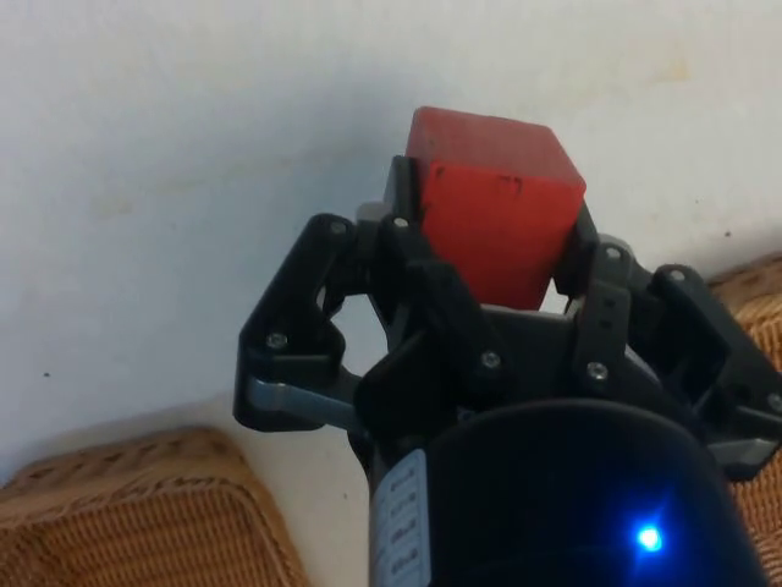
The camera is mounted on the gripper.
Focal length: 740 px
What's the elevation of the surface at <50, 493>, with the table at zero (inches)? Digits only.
2.2
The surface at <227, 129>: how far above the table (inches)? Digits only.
0.0
